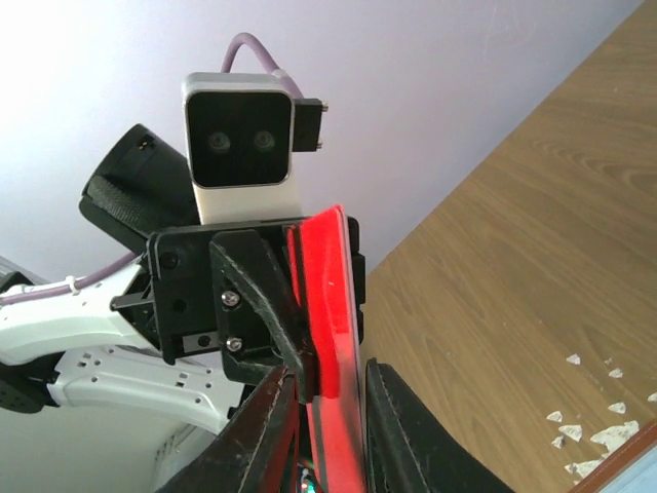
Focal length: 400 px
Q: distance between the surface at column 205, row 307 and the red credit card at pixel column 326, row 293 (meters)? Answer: About 0.096 m, straight-line.
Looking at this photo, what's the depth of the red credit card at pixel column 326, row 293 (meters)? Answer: Roughly 0.109 m.
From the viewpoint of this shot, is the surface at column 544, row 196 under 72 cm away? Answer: yep
